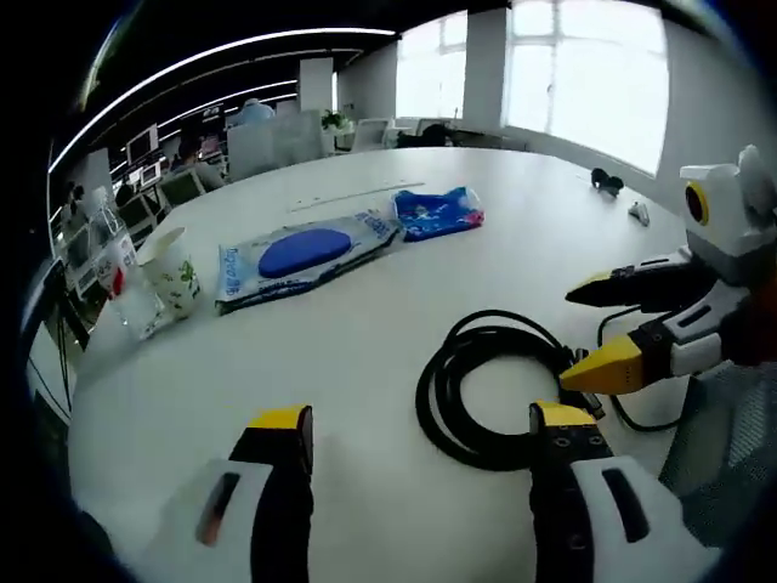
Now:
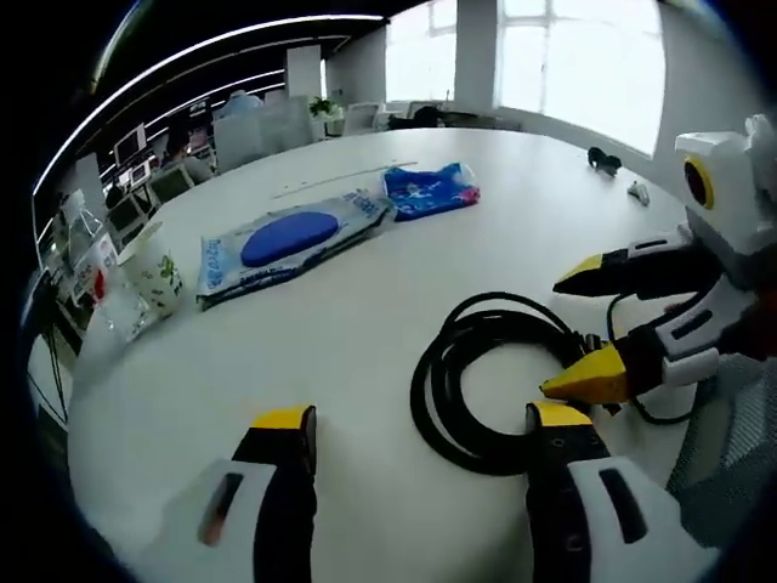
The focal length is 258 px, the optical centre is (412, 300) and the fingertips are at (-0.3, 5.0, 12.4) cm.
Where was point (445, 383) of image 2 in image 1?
[447, 389]
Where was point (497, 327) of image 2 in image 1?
[493, 341]
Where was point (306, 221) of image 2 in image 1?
[320, 238]
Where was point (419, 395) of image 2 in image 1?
[424, 399]
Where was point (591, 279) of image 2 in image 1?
[599, 291]
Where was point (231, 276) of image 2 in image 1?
[249, 284]
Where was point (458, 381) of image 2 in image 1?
[458, 388]
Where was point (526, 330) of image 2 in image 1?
[520, 345]
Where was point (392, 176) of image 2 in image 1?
[402, 198]
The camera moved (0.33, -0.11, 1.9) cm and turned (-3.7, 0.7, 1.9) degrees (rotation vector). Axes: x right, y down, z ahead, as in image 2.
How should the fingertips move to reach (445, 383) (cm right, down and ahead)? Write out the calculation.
Same point in image 1: (447, 389)
Lens distortion: too large to triangulate
Depth by eye ≈ 13.3 cm
Right of the camera ≈ 1.8 cm
Down from the camera ≈ 4.5 cm
From the fingertips = (right, down, depth) - fingertips = (1.8, 4.5, 13.3) - (-0.3, 5.0, 12.4) = (2.1, -0.5, 0.9) cm
Between the fingers? maybe
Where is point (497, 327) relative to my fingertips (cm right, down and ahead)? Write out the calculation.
Same point in image 1: (493, 341)
Lens distortion: small
Without the rotation = (493, 341) rotated by (3.7, -0.7, -1.9) degrees = (490, 321)
Parallax in x = 490 - 497 = -7 px, too small to triangulate
Depth by eye ≈ 16.1 cm
Right of the camera ≈ 5.5 cm
Down from the camera ≈ 1.8 cm
From the fingertips = (right, down, depth) - fingertips = (5.5, 1.8, 16.1) - (-0.3, 5.0, 12.4) = (5.8, -3.2, 3.7) cm
Between the fingers? no
